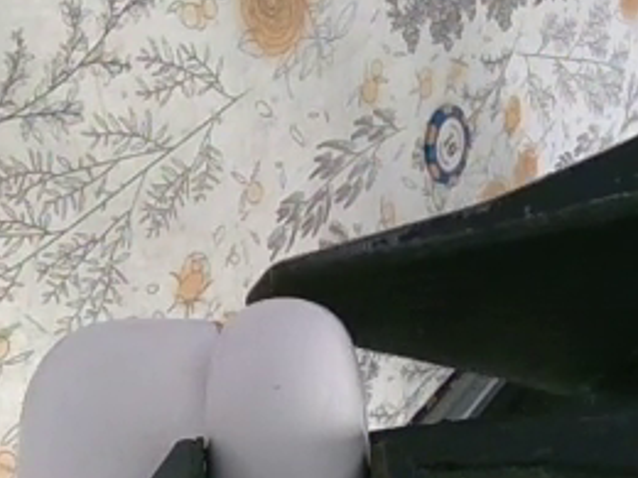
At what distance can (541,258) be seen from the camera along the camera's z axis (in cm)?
17.3

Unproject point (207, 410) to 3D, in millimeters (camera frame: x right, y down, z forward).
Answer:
(-15, 24, 145)

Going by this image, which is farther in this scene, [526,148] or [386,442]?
[526,148]

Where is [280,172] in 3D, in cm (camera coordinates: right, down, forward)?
(-1.6, -2.7, 44.7)

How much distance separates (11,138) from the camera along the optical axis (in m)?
0.338

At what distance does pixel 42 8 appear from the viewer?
0.342m

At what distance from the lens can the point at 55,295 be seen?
358 mm

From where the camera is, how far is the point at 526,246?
6.72 inches

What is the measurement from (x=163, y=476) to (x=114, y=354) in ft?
0.118

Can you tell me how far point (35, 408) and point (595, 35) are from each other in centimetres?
58.5

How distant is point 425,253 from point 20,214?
0.679 ft

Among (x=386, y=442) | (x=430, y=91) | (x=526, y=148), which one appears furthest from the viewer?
(x=526, y=148)

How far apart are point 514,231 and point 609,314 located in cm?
3.1

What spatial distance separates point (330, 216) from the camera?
1.566 feet

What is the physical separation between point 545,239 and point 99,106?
0.229 m

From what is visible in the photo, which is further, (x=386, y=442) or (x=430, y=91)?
(x=430, y=91)

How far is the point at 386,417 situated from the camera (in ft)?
1.758

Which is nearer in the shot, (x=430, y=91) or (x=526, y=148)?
(x=430, y=91)

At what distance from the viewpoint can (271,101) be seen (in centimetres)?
43.6

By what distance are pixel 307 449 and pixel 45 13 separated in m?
0.245

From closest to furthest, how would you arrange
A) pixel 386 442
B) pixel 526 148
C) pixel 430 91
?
pixel 386 442 < pixel 430 91 < pixel 526 148

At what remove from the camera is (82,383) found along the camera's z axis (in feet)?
0.502

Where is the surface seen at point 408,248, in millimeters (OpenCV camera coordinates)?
(14, 2, 172)
